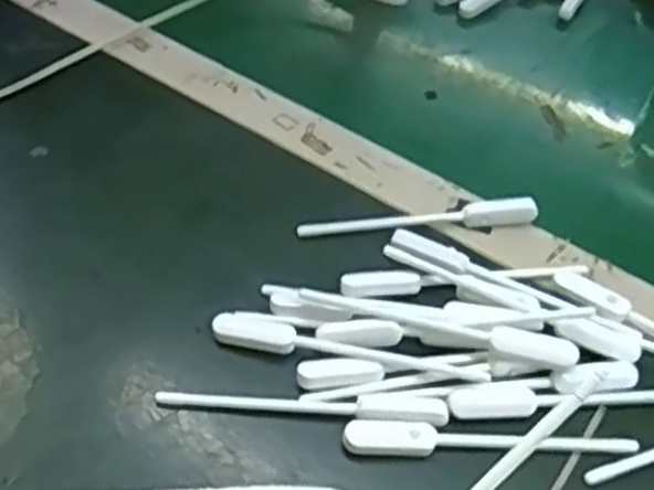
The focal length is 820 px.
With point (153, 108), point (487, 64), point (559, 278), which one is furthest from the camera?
point (487, 64)

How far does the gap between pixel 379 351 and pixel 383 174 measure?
0.144m

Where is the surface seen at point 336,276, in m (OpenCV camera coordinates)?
(0.005, 0.018, 0.468)

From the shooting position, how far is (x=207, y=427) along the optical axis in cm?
40.3

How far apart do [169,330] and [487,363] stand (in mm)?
168

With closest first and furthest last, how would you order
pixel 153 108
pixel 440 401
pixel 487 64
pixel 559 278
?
1. pixel 440 401
2. pixel 559 278
3. pixel 153 108
4. pixel 487 64

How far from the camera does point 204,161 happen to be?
0.525 metres

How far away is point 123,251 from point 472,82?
0.287 m

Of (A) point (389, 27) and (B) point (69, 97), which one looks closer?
(B) point (69, 97)

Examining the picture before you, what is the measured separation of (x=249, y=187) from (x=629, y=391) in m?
0.247

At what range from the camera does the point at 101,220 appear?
1.596 ft

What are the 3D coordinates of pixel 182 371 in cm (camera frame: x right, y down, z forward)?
(-7.4, 6.5, 42.3)

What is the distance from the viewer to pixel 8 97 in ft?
1.820

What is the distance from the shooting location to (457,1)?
2.186ft

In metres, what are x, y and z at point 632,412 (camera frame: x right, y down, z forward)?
(0.155, 0.085, 0.426)

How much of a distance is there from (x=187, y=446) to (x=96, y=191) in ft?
0.604

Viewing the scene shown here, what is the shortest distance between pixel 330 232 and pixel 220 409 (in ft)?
0.430

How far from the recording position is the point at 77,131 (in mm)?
540

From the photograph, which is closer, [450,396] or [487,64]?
[450,396]

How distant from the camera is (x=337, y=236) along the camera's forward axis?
0.484m

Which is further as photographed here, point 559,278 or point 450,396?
point 559,278

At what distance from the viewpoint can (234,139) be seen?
1.770 feet

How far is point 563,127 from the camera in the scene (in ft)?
1.903
